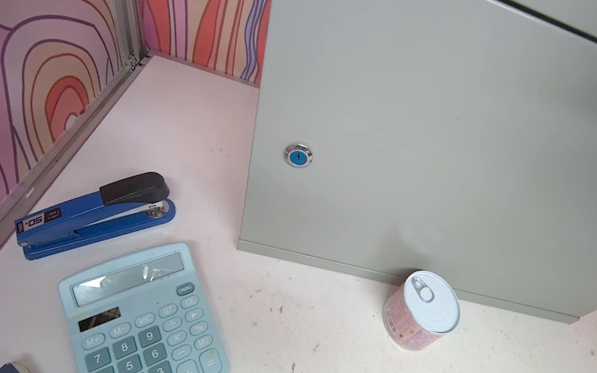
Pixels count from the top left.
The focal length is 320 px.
How far is the pale blue calculator near (141, 330) from me, looking through this camera? (Unit: centimetres) 31.7
Does the blue stapler near (97, 215) lie beyond 20 cm of the camera? Yes or no? yes
How far does the short pink tin near (423, 311) lie from the point of view of this shot? (Unit: centimetres) 35.2
Give me the range from the camera to the spot at (115, 177). (Unit: centimetres) 45.1
Please give distance of the blue stapler near (97, 215) from the short pink tin near (423, 311). (Unit: centimetres) 37.9
